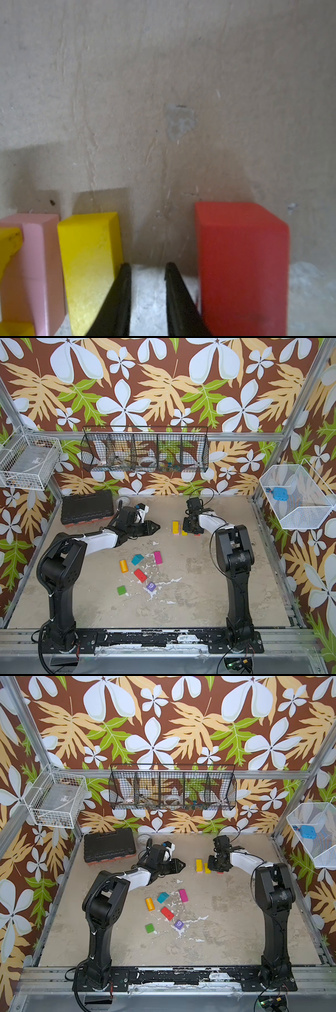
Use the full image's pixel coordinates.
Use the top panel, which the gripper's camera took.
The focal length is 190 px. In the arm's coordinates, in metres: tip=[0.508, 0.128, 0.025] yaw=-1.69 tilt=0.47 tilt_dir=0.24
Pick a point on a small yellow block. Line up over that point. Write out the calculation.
Small yellow block: at (91, 262)
Spot straight below the gripper: (148, 264)
Offset right in the image ≈ -0.025 m
Offset up in the image ≈ 0.008 m
Image right, in the arm's axes = (cos(yaw), sin(yaw)) = (cos(-1.69), sin(-1.69)) = (-0.119, -0.993)
Image up, in the arm's axes = (-sin(yaw), cos(yaw)) = (0.993, -0.119)
Move = offset right · image right + offset up · image up = -0.025 · (-0.119, -0.993) + 0.008 · (0.993, -0.119) = (0.011, 0.024) m
Target = tip + move = (0.508, 0.128) + (0.011, 0.024) = (0.519, 0.152) m
Distance to move = √(0.011² + 0.024²) = 0.026 m
Lined up before the move (within 0.02 m)? 0.026 ≥ 0.02, so no
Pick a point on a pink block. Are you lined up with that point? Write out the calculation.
Pink block: at (36, 262)
Spot straight below the gripper: (148, 264)
Offset right in the image ≈ -0.054 m
Offset up in the image ≈ 0.006 m
Image right, in the arm's axes = (cos(yaw), sin(yaw)) = (cos(-1.69), sin(-1.69)) = (-0.119, -0.993)
Image up, in the arm's axes = (-sin(yaw), cos(yaw)) = (0.993, -0.119)
Move = offset right · image right + offset up · image up = -0.054 · (-0.119, -0.993) + 0.006 · (0.993, -0.119) = (0.012, 0.053) m
Target = tip + move = (0.508, 0.128) + (0.012, 0.053) = (0.520, 0.181) m
Distance to move = √(0.012² + 0.053²) = 0.054 m
Lined up (within 0.02 m)? 0.054 ≥ 0.02, so no
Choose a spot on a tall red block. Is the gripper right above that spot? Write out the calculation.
Tall red block: at (241, 262)
Spot straight below the gripper: (148, 264)
Offset right in the image ≈ 0.039 m
Offset up in the image ≈ 0.020 m
Image right, in the arm's axes = (cos(yaw), sin(yaw)) = (cos(-1.69), sin(-1.69)) = (-0.119, -0.993)
Image up, in the arm's axes = (-sin(yaw), cos(yaw)) = (0.993, -0.119)
Move = offset right · image right + offset up · image up = 0.039 · (-0.119, -0.993) + 0.020 · (0.993, -0.119) = (0.015, -0.041) m
Target = tip + move = (0.508, 0.128) + (0.015, -0.041) = (0.523, 0.087) m
Distance to move = √(0.015² + (-0.041)²) = 0.044 m
Lined up (within 0.02 m)? 0.044 ≥ 0.02, so no
